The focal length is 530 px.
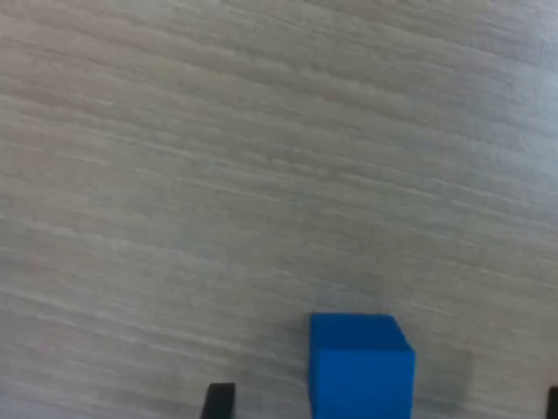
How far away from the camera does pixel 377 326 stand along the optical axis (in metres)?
0.156

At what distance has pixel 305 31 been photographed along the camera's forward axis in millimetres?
148

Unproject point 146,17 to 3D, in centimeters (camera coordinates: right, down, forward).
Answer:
(-3.6, -5.2, 14.6)

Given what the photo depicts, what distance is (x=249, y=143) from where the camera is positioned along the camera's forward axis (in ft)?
0.504

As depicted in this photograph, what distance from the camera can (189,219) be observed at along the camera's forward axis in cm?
15.7

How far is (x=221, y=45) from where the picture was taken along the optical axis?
0.148m

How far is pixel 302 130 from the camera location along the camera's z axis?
0.504 feet

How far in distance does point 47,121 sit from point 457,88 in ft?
0.380

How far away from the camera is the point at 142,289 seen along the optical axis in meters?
0.160

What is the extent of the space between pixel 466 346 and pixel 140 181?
112 millimetres

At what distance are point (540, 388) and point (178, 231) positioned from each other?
0.411 ft

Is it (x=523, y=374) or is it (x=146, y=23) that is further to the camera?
(x=523, y=374)

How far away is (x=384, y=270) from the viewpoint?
0.163 metres

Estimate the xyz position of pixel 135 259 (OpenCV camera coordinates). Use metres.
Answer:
(-0.042, 0.014, 0.159)

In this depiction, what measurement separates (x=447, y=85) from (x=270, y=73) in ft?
0.166

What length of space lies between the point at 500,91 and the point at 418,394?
0.316 ft

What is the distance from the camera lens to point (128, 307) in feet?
0.530

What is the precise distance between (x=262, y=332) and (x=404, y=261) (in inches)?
1.91

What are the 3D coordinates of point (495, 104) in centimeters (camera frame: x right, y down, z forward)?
(6.2, -3.1, 15.5)

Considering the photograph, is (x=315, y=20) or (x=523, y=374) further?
(x=523, y=374)
